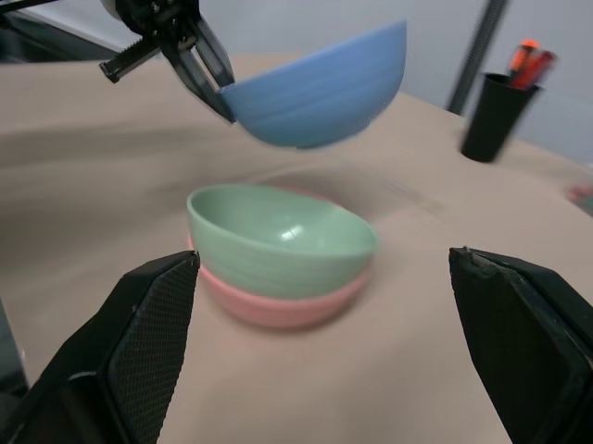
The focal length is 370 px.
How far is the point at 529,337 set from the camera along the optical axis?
0.065m

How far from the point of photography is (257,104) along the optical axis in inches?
10.24

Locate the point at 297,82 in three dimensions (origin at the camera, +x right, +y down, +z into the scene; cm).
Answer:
(0.4, -9.2, 24.2)

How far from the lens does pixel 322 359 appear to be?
24.3 cm

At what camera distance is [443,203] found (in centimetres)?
43.7

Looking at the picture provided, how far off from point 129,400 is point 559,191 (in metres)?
0.624

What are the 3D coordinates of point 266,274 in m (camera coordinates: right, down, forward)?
(-0.014, 0.031, 0.211)

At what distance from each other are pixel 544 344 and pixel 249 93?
236 mm

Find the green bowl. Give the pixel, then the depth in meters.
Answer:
(279,236), 0.314 meters

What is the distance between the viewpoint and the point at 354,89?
0.814 ft

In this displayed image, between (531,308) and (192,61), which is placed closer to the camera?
(531,308)

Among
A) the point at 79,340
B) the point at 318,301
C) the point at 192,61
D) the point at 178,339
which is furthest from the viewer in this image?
the point at 192,61

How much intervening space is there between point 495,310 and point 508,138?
0.551 meters

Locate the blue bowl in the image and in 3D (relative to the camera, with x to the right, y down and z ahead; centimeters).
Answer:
(320, 87), at (1.9, -8.9, 24.3)

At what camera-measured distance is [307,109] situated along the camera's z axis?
0.827 feet

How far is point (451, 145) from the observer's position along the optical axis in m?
0.598

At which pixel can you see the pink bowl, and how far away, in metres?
(279,305), 0.219 metres

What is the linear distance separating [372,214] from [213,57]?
0.220 metres

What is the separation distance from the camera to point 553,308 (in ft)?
0.210

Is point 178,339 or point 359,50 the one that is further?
point 359,50
